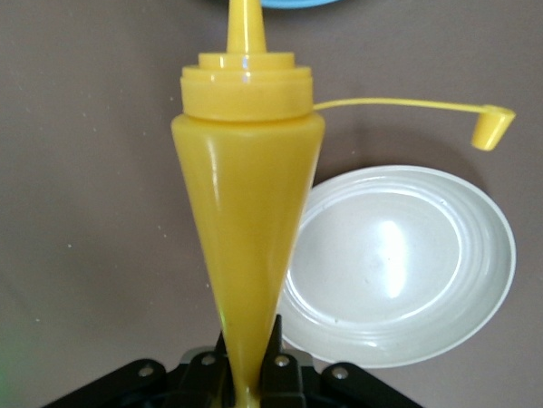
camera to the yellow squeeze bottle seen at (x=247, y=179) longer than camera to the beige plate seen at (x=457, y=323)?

nope

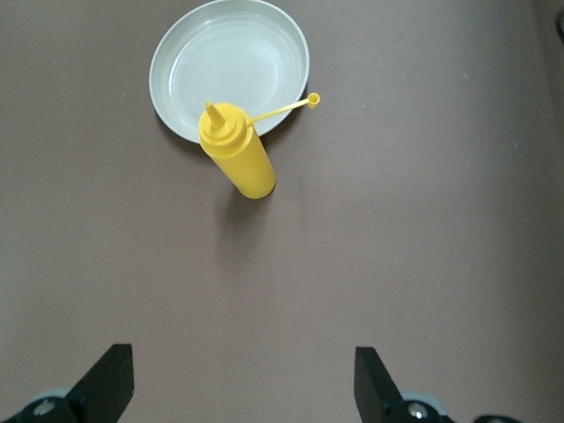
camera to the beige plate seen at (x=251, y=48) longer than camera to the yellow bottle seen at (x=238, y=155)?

yep

